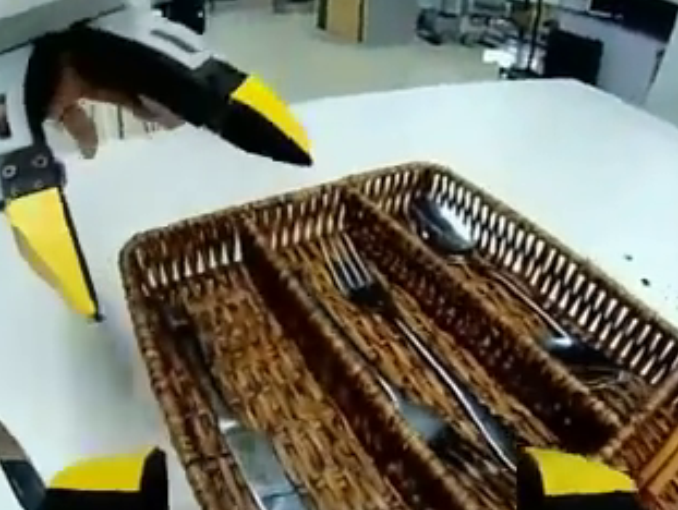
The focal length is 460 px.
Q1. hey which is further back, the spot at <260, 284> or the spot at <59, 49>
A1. The spot at <260, 284>

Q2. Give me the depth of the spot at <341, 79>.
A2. 131.5 inches

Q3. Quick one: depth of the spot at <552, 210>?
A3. 16.5 inches

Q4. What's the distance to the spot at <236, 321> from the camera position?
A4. 11.2 inches

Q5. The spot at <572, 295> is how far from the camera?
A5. 10.8 inches

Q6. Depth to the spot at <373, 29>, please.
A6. 171.7 inches

